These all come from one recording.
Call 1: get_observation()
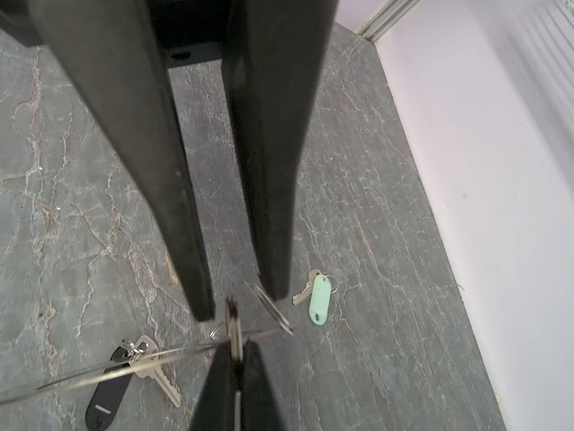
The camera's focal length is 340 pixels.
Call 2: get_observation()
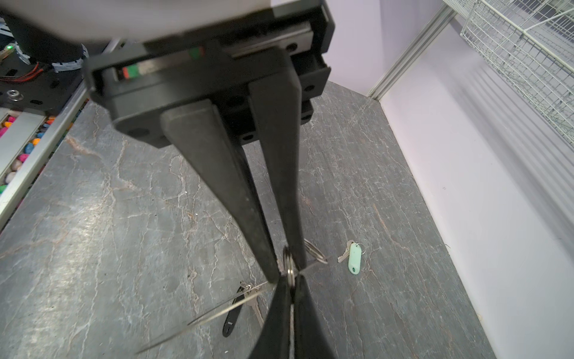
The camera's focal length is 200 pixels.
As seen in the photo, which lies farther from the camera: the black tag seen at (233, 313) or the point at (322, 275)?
the point at (322, 275)
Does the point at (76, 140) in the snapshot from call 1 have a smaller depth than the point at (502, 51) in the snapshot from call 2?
yes
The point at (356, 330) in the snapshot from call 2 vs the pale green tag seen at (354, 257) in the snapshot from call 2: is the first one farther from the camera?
no
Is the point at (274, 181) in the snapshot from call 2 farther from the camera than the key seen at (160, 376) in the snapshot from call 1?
no
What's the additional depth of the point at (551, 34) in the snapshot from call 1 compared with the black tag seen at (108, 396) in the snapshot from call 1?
0.314 meters
